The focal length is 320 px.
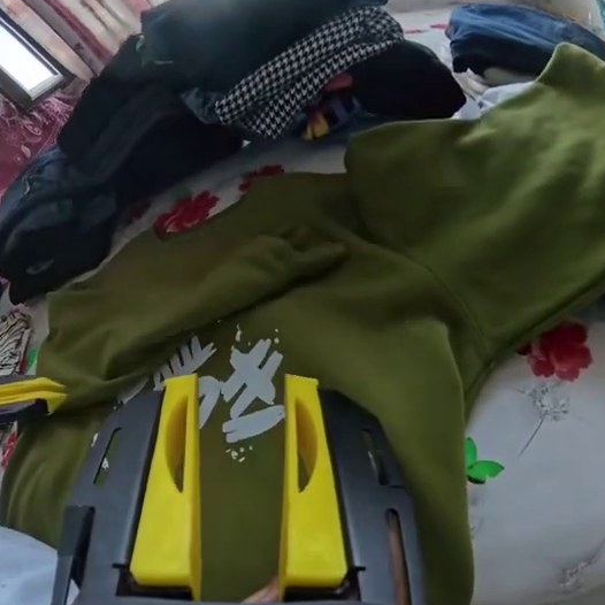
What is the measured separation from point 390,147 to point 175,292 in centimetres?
35.0

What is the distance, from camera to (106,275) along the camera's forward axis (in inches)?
23.59

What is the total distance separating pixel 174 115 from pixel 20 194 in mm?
441

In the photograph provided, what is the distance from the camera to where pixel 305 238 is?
0.435m

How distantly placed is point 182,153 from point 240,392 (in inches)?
23.42

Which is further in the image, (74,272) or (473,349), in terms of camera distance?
(74,272)

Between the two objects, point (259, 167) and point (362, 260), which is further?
point (259, 167)

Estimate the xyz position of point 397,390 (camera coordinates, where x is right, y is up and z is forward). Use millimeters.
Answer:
(80, -68, 261)

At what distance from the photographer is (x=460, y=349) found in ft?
0.920

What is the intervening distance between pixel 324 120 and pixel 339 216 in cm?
23.9

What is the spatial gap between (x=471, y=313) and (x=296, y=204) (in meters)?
0.305

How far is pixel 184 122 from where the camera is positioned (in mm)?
600

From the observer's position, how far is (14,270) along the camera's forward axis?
659mm

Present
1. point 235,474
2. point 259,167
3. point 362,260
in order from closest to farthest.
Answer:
point 235,474 → point 362,260 → point 259,167

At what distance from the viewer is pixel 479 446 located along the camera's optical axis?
0.798 feet

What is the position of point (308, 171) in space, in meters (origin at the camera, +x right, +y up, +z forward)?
(0.018, 0.226, 0.560)

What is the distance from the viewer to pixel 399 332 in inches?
11.95

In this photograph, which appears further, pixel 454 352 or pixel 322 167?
pixel 322 167

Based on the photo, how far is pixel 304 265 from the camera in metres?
0.389

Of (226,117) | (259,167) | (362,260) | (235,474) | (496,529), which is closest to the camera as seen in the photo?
(496,529)

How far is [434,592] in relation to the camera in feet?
0.582

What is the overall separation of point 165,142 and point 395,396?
66.8 cm

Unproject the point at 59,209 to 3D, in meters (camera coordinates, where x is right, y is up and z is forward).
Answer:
(-0.533, 0.249, 0.609)
